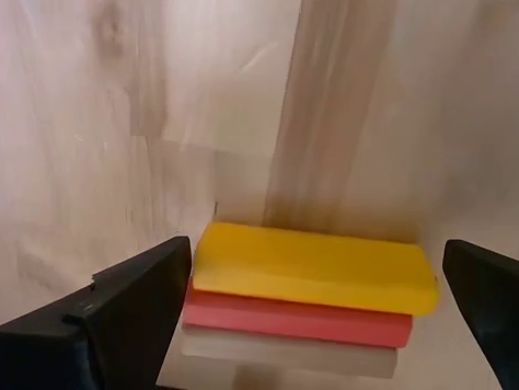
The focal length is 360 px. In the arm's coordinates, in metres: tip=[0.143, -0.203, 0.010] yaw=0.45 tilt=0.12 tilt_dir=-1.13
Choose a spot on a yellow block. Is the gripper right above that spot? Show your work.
Yellow block: at (267, 263)
Where the gripper would land: (318, 251)
Gap right in the image ≈ -0.016 m
Gap up in the image ≈ -0.001 m
Image right, in the arm's axes = (cos(yaw), sin(yaw)) = (cos(0.45), sin(0.45)) = (0.900, 0.435)
Image up, in the arm's axes = (-sin(yaw), cos(yaw)) = (-0.435, 0.900)
Move = gap right · image right + gap up · image up = -0.016 · (0.900, 0.435) + (-0.001) · (-0.435, 0.900) = (-0.014, -0.008) m
Goal = tip + move = (0.143, -0.203) + (-0.014, -0.008) = (0.129, -0.211) m
Distance to move = √((-0.014)² + (-0.008)²) = 0.016 m
Lined up (within 0.02 m)? 0.016 < 0.02, so yes
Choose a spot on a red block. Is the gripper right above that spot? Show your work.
Red block: at (214, 311)
Where the gripper would land: (318, 251)
Gap right in the image ≈ -0.034 m
Gap up in the image ≈ -0.017 m
Image right, in the arm's axes = (cos(yaw), sin(yaw)) = (cos(0.45), sin(0.45)) = (0.900, 0.435)
Image up, in the arm's axes = (-sin(yaw), cos(yaw)) = (-0.435, 0.900)
Move = gap right · image right + gap up · image up = -0.034 · (0.900, 0.435) + (-0.017) · (-0.435, 0.900) = (-0.023, -0.030) m
Goal = tip + move = (0.143, -0.203) + (-0.023, -0.030) = (0.120, -0.233) m
Distance to move = √((-0.023)² + (-0.030)²) = 0.038 m
Lined up (within 0.02 m)? 0.038 ≥ 0.02, so no
